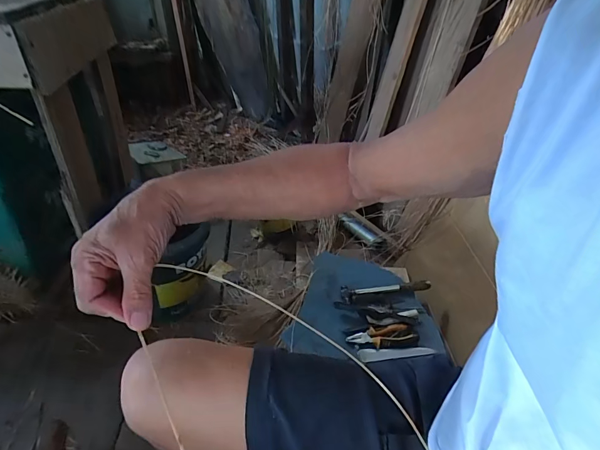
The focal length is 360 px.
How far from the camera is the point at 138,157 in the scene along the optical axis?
4.950ft

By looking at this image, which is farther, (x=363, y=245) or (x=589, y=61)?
(x=363, y=245)

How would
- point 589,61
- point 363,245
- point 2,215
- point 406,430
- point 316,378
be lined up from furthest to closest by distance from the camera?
point 363,245 > point 2,215 > point 316,378 > point 406,430 > point 589,61

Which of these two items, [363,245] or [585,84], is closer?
[585,84]

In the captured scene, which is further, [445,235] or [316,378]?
[445,235]

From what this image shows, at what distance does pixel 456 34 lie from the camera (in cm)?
114.6

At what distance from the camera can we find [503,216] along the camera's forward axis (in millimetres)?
247

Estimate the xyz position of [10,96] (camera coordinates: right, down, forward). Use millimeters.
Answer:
(-577, -257, 714)

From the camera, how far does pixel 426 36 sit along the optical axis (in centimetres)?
138.1

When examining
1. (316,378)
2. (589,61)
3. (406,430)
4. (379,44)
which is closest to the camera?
(589,61)

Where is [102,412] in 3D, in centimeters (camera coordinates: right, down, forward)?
(-45.2, 42.8, 82.2)

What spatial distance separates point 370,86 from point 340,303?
1.358m

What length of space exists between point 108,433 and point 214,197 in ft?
2.414

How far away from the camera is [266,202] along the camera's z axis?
392mm

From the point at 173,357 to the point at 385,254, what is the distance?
87.4cm

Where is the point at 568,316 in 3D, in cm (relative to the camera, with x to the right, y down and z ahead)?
(15.1, 5.2, 20.3)

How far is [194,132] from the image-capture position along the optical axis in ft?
7.954

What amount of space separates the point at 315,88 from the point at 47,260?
1.579 metres

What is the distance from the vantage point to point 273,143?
6.644 feet

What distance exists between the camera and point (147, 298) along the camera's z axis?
1.069 feet

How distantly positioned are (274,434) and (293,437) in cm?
2.1

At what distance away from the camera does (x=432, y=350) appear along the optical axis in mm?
815

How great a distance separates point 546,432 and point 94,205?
102.8cm
